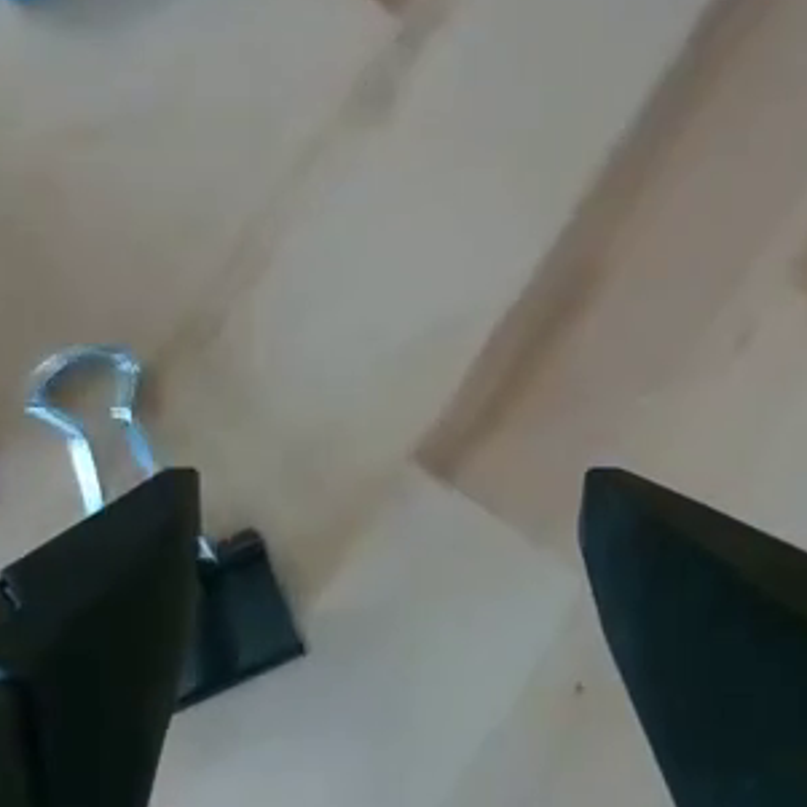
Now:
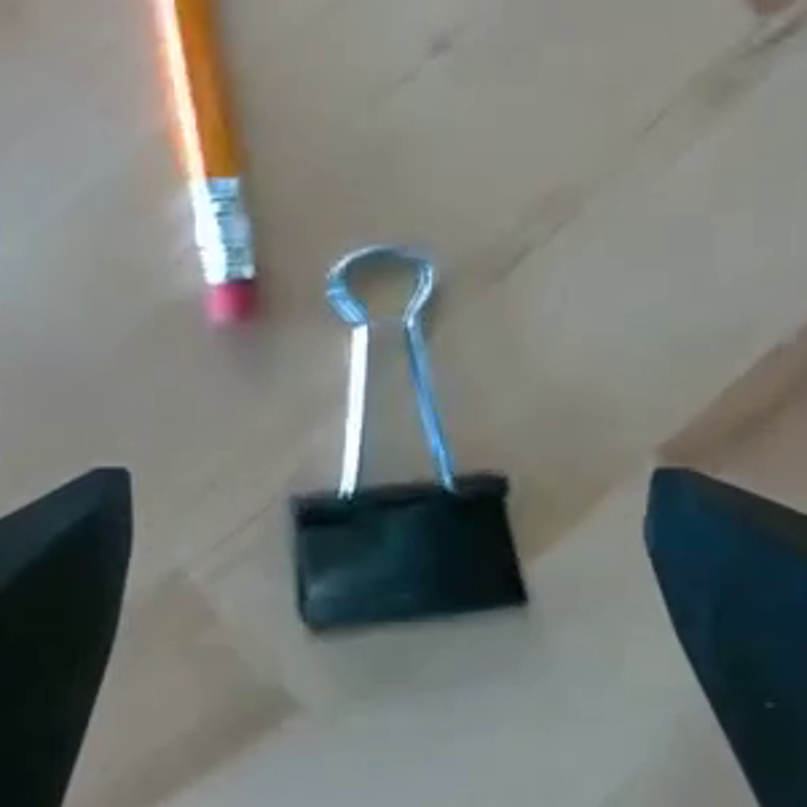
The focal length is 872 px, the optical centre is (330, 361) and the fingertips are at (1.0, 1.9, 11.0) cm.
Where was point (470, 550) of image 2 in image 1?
[246, 613]
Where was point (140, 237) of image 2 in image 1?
out of view
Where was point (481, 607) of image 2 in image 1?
[263, 669]
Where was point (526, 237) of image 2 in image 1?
[219, 300]
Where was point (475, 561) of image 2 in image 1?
[254, 622]
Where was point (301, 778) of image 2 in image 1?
out of view
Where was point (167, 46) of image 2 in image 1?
out of view
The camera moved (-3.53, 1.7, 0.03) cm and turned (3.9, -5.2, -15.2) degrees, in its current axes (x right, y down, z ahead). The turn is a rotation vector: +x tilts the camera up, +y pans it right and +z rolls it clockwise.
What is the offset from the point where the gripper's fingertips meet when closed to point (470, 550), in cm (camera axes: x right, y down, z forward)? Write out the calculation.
Match in image 1: (246, 613)
Lens distortion: small
Corrected for the turn = (246, 613) rotated by (-3.9, 5.2, 15.2) degrees = (252, 655)
Parallax in x = 252 - 470 = -218 px
Pixels from centre = 252 - 330 = -78 px
Depth = (focal length · move right - pixels from centre · move ahead) / parallax = (872 · (-3.53) - (-78) · 0.03) / (-218) = (-3078.16 - (-2.34)) / (-218) = -3075.82 / (-218) = 14.1 cm
Right of the camera = (x - centre x) · depth / focal length = (470 - 330) · 14.1 / 872 = 2.3 cm
Down from the camera = (y - centre y) · depth / focal length = (550 - 361) · 14.1 / 872 = 3.1 cm
From the fingertips = (right, down, depth) - fingertips = (2.3, 3.1, 14.1) - (1.0, 1.9, 11.0) = (1.3, 1.2, 3.1) cm
Between the fingers? no
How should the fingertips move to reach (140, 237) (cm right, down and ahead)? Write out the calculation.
Match in image 1: out of view, so can't triangulate
Depth by eye ≈ 13.1 cm
Right of the camera = (x - centre x) · depth / focal length = (140 - 330) · 13.1 / 872 = -2.9 cm
Down from the camera = (y - centre y) · depth / focal length = (237 - 361) · 13.1 / 872 = -1.9 cm
From the fingertips = (right, down, depth) - fingertips = (-2.9, -1.9, 13.1) - (1.0, 1.9, 11.0) = (-3.9, -3.8, 2.1) cm
Between the fingers? no
